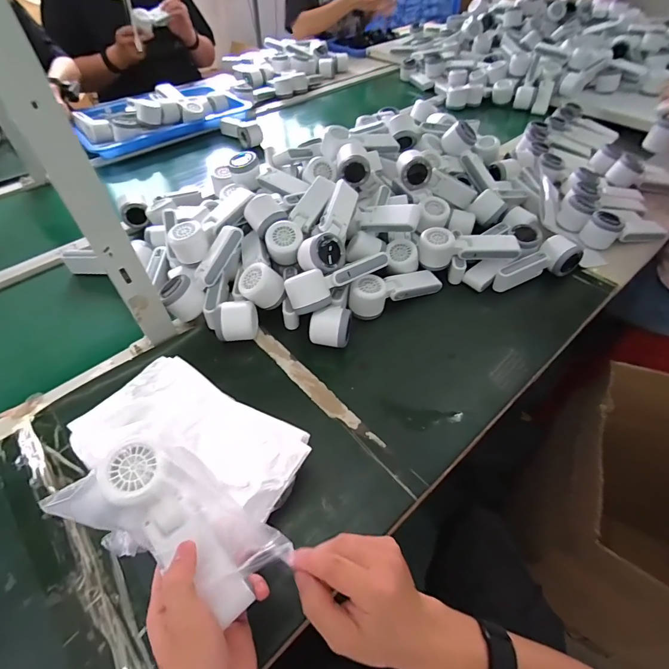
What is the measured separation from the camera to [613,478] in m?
1.036

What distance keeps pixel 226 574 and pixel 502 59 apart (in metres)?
1.516

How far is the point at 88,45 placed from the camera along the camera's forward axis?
1.510 m

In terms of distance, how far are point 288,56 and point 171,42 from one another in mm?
474

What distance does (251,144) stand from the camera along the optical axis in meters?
1.021

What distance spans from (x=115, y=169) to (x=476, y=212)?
2.988 ft

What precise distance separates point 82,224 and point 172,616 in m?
0.386

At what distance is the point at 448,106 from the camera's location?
116.5cm

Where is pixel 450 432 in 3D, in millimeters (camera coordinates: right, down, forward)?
(150, 127, 494)

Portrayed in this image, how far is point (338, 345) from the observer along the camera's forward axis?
0.558m

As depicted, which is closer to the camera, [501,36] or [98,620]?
[98,620]

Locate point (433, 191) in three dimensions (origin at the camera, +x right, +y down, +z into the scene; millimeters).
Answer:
(196, -281, 751)

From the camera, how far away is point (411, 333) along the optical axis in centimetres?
62.6

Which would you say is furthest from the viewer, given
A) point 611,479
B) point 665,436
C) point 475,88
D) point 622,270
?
point 475,88

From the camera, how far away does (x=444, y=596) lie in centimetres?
59.5

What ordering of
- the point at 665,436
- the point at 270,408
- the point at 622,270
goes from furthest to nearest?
the point at 665,436 > the point at 622,270 > the point at 270,408

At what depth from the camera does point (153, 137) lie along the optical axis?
102.3 cm

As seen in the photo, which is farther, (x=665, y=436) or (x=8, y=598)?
(x=665, y=436)

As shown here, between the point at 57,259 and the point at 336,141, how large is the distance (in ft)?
1.859

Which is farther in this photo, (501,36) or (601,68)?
(501,36)

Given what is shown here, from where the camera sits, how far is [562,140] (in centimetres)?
92.8

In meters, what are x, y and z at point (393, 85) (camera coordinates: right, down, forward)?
(0.225, -0.945, 1.447)

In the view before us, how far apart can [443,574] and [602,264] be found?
63.0 centimetres
